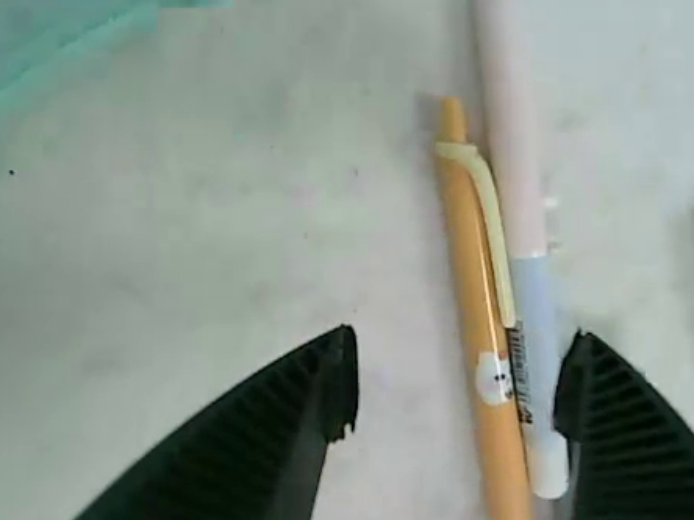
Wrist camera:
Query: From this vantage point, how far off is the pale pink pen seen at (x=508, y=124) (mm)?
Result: 182
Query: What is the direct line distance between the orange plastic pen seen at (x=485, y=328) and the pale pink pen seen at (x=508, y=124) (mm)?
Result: 54
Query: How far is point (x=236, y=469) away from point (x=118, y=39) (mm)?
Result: 125
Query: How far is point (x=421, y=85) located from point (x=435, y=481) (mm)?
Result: 105
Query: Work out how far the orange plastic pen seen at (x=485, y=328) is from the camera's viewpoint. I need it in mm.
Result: 178
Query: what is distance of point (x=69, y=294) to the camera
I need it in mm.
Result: 179
